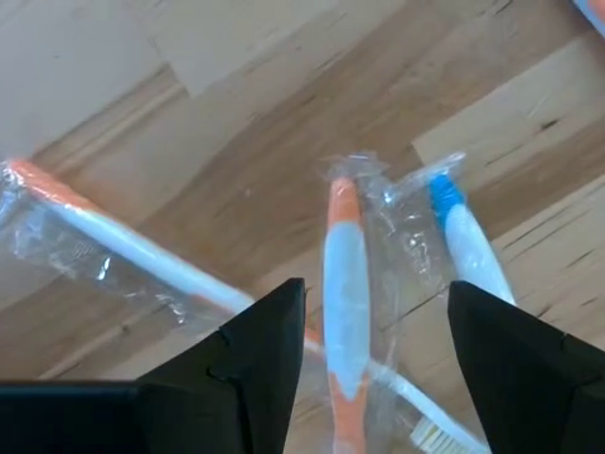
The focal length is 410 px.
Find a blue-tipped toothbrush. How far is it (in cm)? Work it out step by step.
Location: (461, 240)
Edge pixels: (449, 252), (484, 234)
Apparent span = sqrt((484 - 449)**2 + (252 - 234)**2) = 39 px
Actual span ~ 1.2 cm
Distance = focal length * actual span / apparent span = 410 * 1.2 / 39 = 12.6 cm
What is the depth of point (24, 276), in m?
0.122
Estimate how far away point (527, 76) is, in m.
0.120
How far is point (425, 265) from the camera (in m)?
0.135
